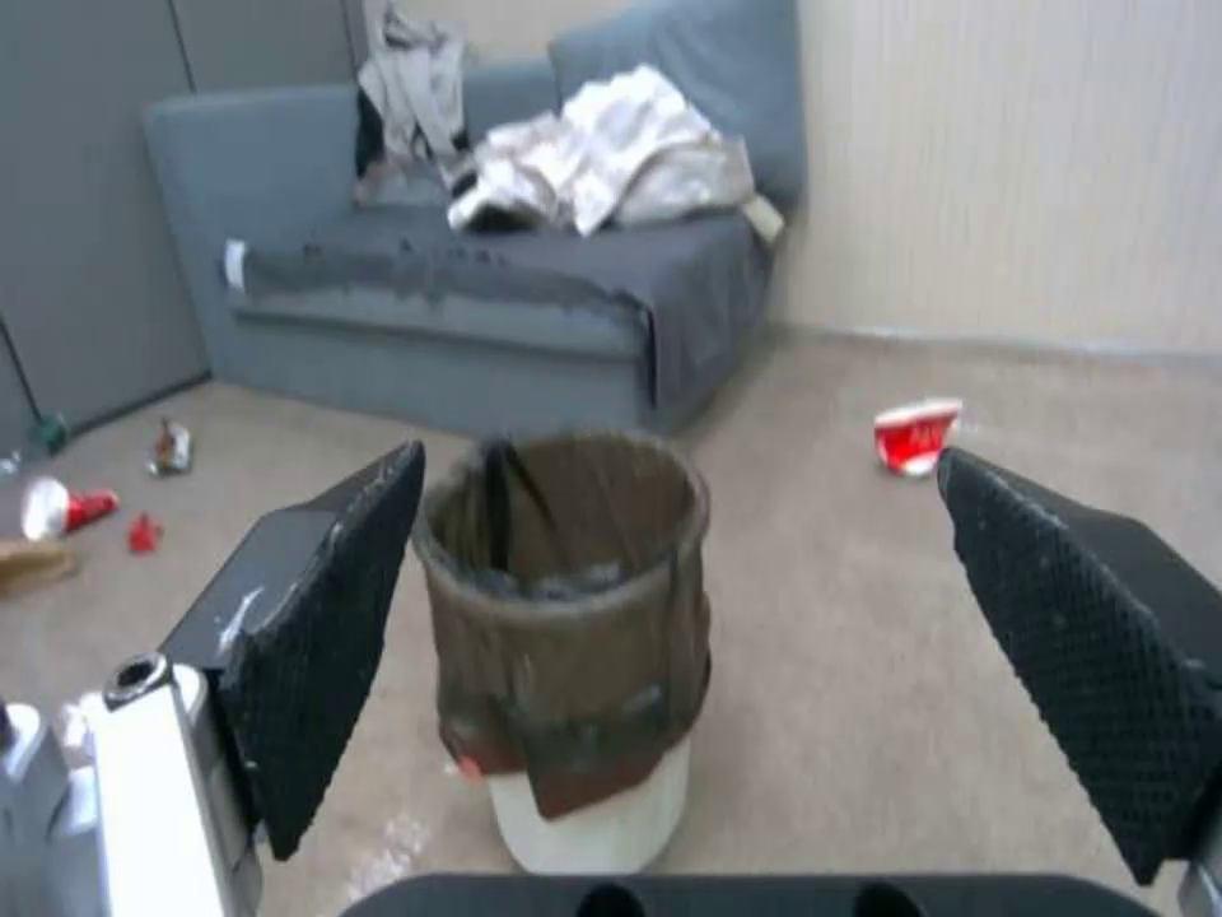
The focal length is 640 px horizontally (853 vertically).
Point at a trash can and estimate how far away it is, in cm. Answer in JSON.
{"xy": [558, 545], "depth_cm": 67.3}
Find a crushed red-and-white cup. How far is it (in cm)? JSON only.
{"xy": [914, 431], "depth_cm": 105.3}
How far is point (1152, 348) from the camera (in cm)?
136.4
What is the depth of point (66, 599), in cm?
101.8
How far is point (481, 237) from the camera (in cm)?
130.1
